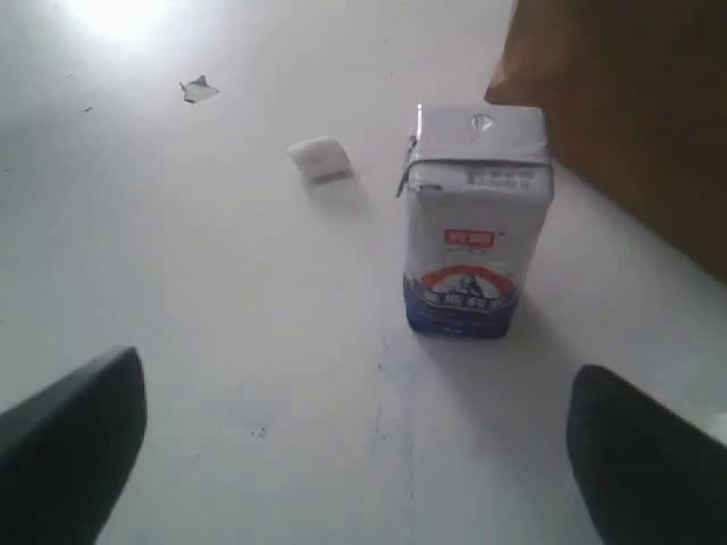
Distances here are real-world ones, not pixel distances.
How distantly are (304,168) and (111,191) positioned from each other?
11.0 centimetres

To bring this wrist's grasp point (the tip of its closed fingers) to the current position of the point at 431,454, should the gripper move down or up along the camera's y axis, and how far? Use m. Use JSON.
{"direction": "down", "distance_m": 0.052}

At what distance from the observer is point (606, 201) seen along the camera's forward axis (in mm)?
302

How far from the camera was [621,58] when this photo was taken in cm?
24.7

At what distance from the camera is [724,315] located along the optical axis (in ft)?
0.855

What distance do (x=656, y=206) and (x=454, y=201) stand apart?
0.494 feet

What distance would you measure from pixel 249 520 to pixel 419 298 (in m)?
0.110

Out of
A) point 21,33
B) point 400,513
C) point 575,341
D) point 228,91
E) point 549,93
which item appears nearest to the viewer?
point 400,513

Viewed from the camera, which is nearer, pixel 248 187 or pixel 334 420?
pixel 334 420

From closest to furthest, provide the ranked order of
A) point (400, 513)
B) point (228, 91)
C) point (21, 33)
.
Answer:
point (400, 513) < point (228, 91) < point (21, 33)

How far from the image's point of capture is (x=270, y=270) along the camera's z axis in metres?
0.283

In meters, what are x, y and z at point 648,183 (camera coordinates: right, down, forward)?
(0.139, -0.032, 0.275)

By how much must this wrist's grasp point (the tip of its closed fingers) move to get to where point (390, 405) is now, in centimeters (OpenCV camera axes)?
(1.3, 3.5, 12.1)

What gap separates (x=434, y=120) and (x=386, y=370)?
114 mm

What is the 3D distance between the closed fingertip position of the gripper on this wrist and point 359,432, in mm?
123

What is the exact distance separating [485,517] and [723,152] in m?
0.176

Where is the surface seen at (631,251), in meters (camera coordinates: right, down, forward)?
(0.135, 0.001, 0.283)

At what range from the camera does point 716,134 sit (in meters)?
0.231

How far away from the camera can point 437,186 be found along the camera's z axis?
0.180 m

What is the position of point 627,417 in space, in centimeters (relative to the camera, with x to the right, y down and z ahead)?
(4.6, 2.9, 9.8)

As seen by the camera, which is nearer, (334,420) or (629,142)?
(334,420)

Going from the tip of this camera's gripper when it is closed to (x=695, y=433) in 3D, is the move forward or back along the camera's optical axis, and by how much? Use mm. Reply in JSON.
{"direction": "back", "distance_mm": 29}

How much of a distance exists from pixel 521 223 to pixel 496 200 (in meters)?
0.014

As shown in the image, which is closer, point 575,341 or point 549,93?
point 575,341

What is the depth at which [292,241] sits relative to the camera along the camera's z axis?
29.4cm

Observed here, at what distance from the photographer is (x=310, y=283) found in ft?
0.912

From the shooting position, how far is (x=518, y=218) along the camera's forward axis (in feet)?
0.607
